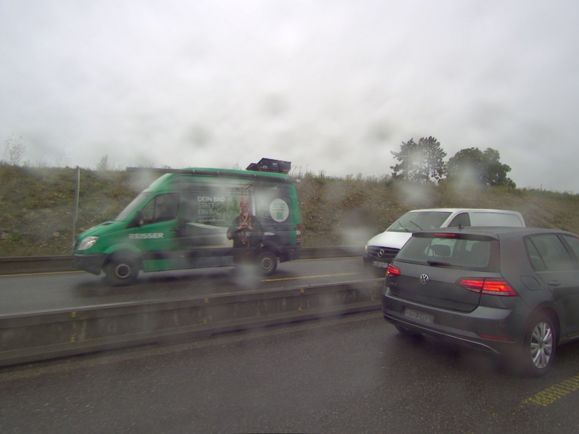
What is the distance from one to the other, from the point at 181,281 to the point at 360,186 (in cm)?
2765

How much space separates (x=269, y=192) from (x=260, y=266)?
1997 millimetres

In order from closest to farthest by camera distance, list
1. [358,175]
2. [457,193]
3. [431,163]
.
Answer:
[358,175] < [457,193] < [431,163]

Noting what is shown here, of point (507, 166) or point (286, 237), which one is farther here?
point (507, 166)

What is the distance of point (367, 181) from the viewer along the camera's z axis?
3615 cm

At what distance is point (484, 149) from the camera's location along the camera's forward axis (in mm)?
80705

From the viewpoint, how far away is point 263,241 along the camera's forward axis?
31.8 feet

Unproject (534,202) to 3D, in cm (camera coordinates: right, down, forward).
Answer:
(3101, -172, 4638)

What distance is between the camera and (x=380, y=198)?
32865mm

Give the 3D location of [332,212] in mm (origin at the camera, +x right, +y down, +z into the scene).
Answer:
(3200, -319, 27029)

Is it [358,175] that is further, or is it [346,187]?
[358,175]

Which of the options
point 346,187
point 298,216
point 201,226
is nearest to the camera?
point 201,226

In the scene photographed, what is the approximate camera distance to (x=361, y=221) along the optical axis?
1069 inches

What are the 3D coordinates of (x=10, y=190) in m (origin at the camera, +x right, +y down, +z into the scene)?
(-14.30, -1.30, 17.75)

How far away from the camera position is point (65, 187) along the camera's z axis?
19538 millimetres

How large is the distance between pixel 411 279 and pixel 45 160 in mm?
24833

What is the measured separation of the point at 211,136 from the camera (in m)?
9.11

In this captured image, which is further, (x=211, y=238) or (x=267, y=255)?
(x=267, y=255)

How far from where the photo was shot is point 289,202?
10255mm

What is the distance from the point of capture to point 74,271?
10.00m

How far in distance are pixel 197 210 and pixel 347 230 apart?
58.5 feet

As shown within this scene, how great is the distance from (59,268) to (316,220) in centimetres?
756

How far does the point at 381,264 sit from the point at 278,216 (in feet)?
20.5
